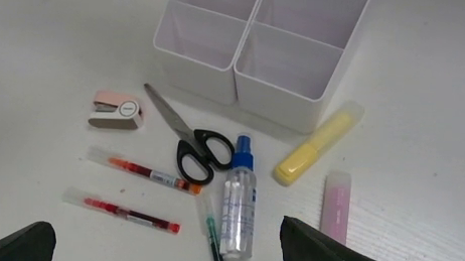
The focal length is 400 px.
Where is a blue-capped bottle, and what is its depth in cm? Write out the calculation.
Position in the image: (240, 200)
Endpoints: (235, 258), (243, 135)
Apparent size = sqrt((243 - 235)**2 + (258 - 135)**2) = 123 px
True size ~ 13.0 cm
Distance = focal length * true size / apparent size = 400 * 13.0 / 123 = 42.3 cm
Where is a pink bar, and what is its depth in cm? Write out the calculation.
Position in the image: (337, 180)
Endpoints: (323, 206), (348, 208)
Apparent size = sqrt((348 - 323)**2 + (208 - 206)**2) = 25 px
True size ~ 2.4 cm
Distance = focal length * true size / apparent size = 400 * 2.4 / 25 = 38.4 cm
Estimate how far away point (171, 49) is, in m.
0.465
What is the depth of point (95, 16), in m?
0.557
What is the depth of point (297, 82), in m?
0.434
